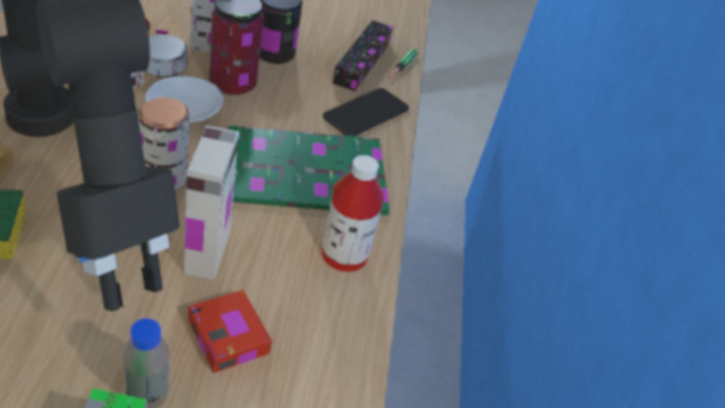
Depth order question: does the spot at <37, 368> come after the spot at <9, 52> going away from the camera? no
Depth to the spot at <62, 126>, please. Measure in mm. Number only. 1065
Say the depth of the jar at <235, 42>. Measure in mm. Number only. 1141
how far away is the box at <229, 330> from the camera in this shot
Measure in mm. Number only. 844
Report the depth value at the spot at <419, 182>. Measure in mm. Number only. 2511
